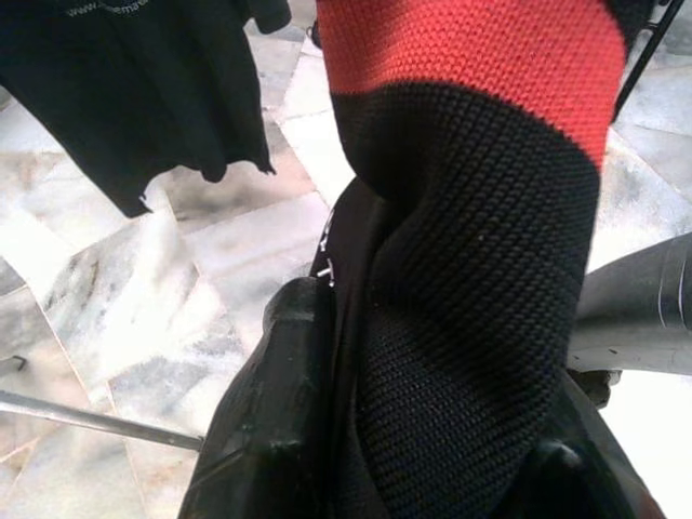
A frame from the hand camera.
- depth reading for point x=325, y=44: 0.07 m
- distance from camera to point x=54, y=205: 1.05 m
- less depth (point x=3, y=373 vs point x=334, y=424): point x=334, y=424
